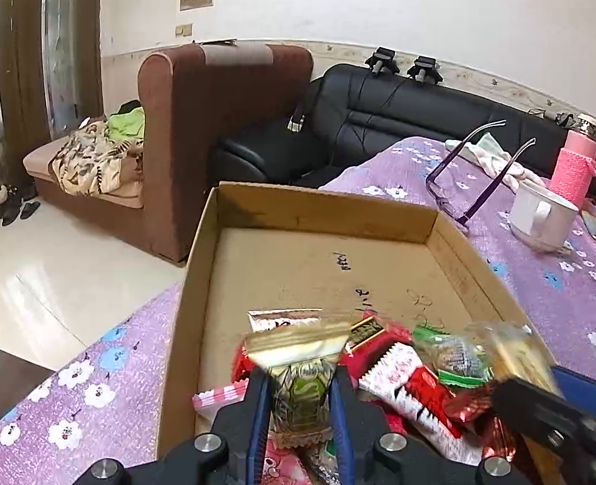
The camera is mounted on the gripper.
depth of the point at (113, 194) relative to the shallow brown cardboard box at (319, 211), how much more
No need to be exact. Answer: 1.1 metres, approximately.
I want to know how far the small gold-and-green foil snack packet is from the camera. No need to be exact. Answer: The depth is 0.1 metres.
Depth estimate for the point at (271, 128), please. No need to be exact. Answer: About 1.5 metres.
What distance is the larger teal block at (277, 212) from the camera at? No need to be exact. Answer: I don't see a larger teal block.
